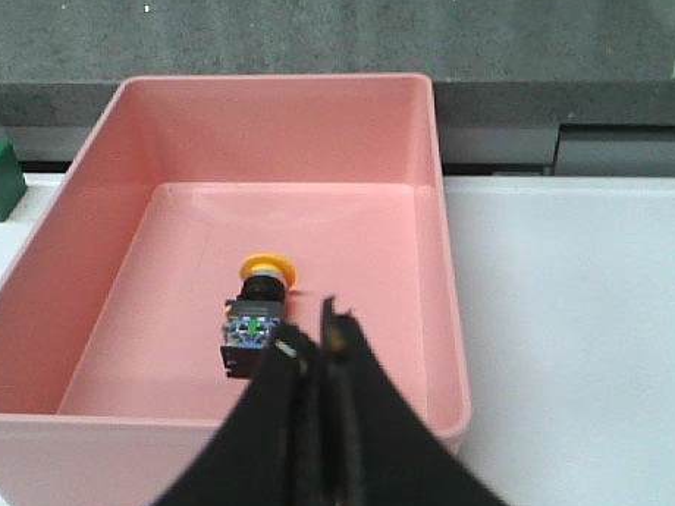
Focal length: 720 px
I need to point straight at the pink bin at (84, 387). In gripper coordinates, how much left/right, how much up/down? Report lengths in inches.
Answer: It's 5.5 inches left and 8.1 inches down in the gripper's frame.
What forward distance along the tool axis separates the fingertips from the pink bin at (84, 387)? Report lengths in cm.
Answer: That'd be 27.4 centimetres.
